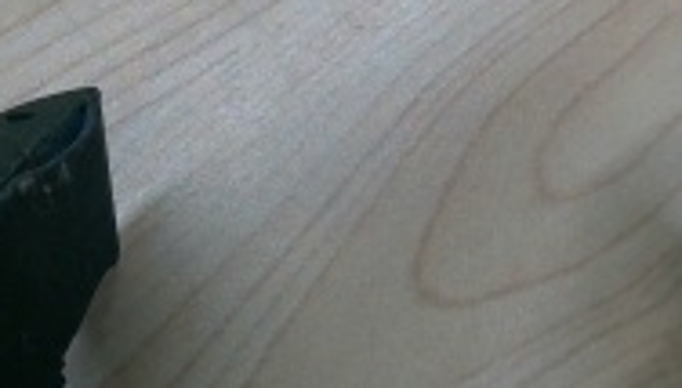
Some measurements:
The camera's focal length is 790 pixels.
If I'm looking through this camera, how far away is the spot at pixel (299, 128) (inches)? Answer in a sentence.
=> Measured from the camera, the spot at pixel (299, 128) is 4.4 inches away.
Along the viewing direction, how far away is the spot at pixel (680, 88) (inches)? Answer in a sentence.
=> The spot at pixel (680, 88) has a depth from the camera of 4.4 inches.
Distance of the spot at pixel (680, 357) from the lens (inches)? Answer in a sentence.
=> The spot at pixel (680, 357) has a depth from the camera of 3.9 inches.
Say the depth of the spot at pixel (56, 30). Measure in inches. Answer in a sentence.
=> In this image, the depth of the spot at pixel (56, 30) is roughly 4.6 inches.
